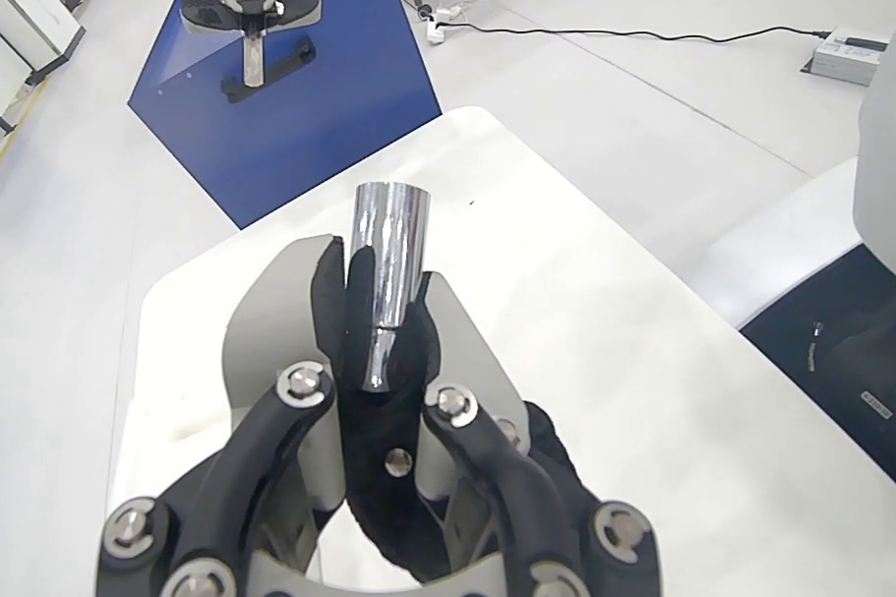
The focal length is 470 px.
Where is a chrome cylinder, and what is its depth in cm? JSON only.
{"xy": [389, 220], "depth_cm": 11.2}
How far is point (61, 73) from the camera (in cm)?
511.7
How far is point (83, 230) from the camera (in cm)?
242.8
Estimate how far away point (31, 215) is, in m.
2.883
